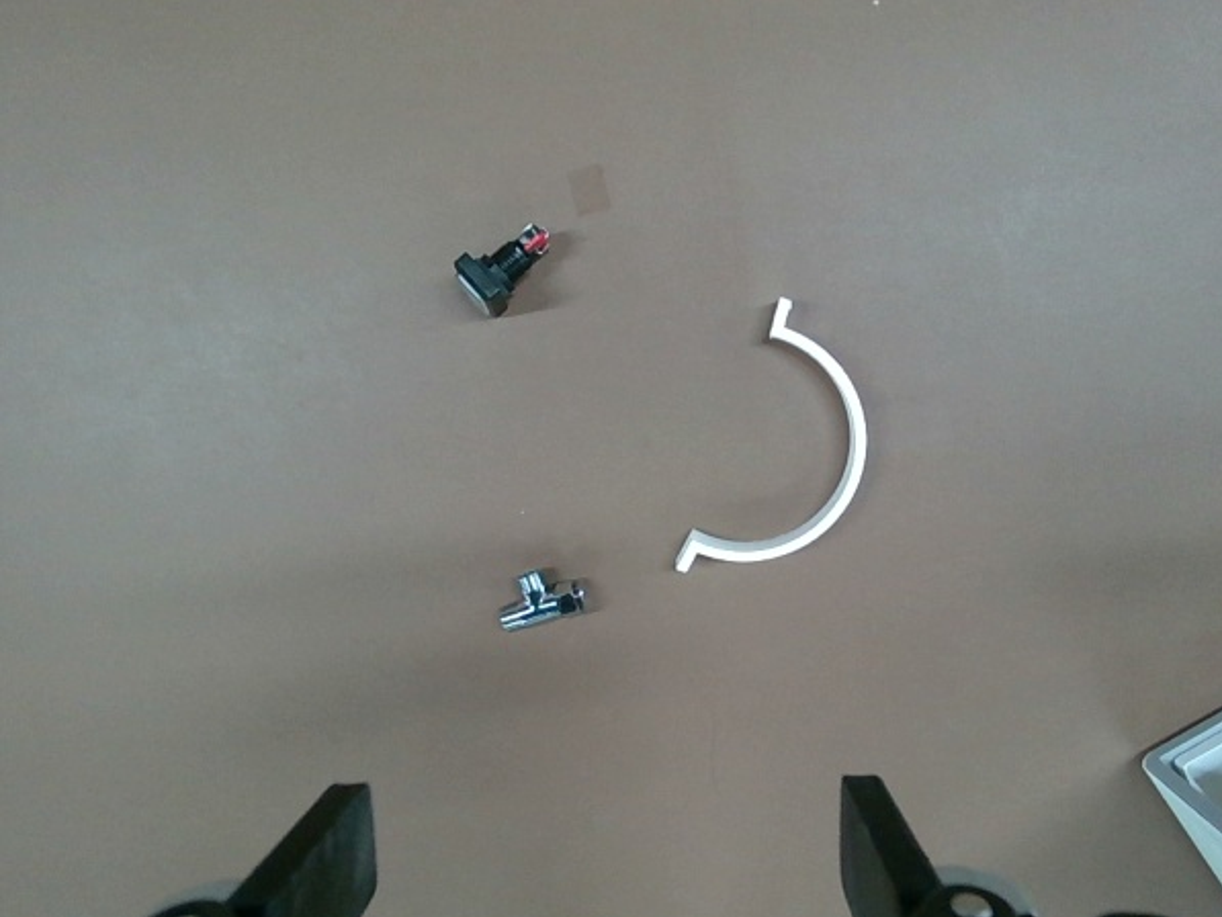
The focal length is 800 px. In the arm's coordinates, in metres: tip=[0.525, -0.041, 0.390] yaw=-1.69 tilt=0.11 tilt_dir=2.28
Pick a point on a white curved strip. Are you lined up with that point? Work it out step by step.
White curved strip: pixel (703, 545)
Going straight down, the gripper lands at: (689, 491)
Error right in the picture ≈ 0.009 m
Error up in the picture ≈ -0.035 m
Picture right, in the arm's axes = (cos(yaw), sin(yaw)) = (cos(-1.69), sin(-1.69)) = (-0.119, -0.993)
Picture up, in the arm's axes = (-sin(yaw), cos(yaw)) = (0.993, -0.119)
Move = error right × picture right + error up × picture up = 0.009 × (-0.119, -0.993) + (-0.035) × (0.993, -0.119) = (-0.036, -0.005) m
Goal = tip + move = (0.525, -0.041) + (-0.036, -0.005) = (0.489, -0.046) m
Distance to move = √((-0.036)² + (-0.005)²) = 0.036 m
Lined up (within 0.02 m)? 0.036 ≥ 0.02, so no
